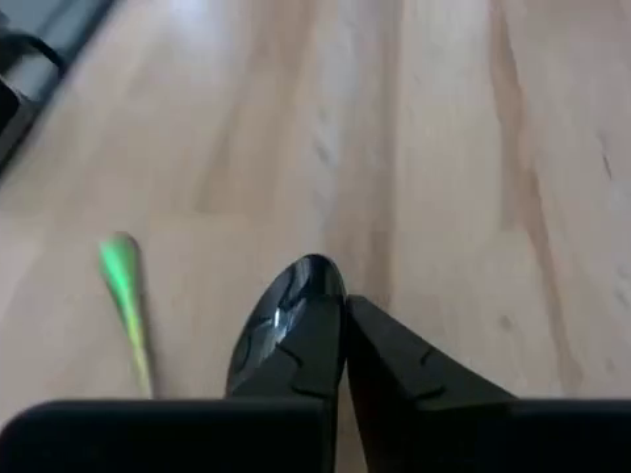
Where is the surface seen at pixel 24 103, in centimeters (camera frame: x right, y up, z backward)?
(-14.7, 6.7, -20.6)

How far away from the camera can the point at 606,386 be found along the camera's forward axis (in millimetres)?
111

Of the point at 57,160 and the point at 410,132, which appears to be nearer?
the point at 410,132

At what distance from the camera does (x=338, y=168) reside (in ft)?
0.546

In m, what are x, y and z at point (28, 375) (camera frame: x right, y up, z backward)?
(-0.095, -0.046, -0.135)

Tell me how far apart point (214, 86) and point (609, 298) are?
183 millimetres

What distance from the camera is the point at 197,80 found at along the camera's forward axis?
0.213 m

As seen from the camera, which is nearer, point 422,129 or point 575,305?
point 575,305

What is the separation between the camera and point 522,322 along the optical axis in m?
0.123

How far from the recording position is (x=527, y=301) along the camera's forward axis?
0.415 ft

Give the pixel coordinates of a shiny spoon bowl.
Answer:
(299,292)

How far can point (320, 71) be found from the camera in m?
0.203

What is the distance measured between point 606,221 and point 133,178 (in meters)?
0.177

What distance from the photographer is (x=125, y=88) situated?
21.9 centimetres

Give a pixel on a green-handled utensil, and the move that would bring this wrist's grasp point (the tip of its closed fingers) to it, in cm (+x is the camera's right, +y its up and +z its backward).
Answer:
(125, 296), offset (-7.2, -0.2, -3.7)

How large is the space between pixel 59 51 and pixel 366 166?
21.3cm

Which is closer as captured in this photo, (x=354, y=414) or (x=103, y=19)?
(x=354, y=414)

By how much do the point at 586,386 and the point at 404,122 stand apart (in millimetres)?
112

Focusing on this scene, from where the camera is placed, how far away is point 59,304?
0.489 feet
